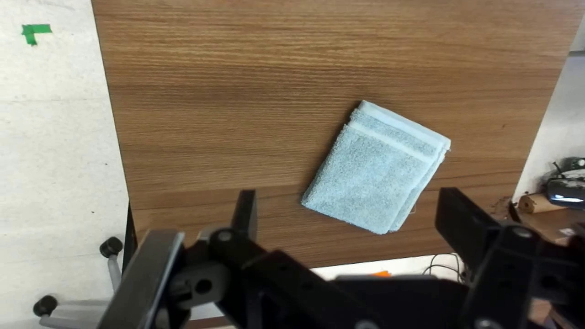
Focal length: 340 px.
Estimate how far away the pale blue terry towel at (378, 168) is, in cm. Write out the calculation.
Real span ~ 18.4 cm
Edge pixels: (347, 222), (407, 119)
Apparent span = sqrt((407 - 347)**2 + (222 - 119)**2) = 119 px
Depth = focal length * real span / apparent span = 340 * 18.4 / 119 = 52.6 cm
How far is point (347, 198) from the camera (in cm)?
51.7
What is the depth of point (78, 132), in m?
1.086
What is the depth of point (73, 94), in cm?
103.8
